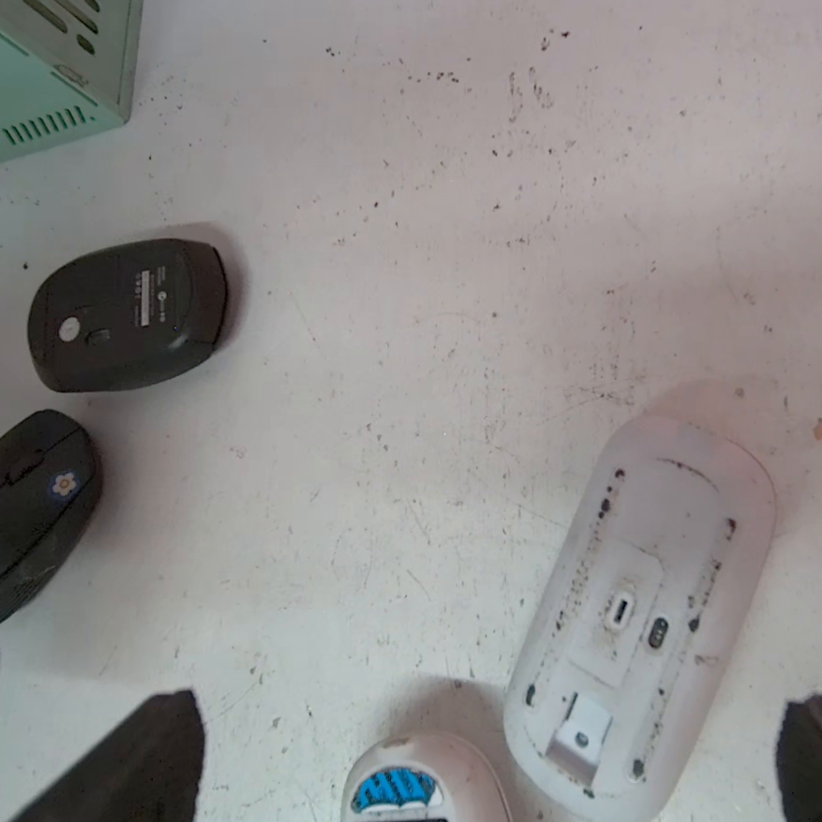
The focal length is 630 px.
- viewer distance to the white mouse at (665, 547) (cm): 18.2
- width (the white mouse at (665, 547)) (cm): 5.4
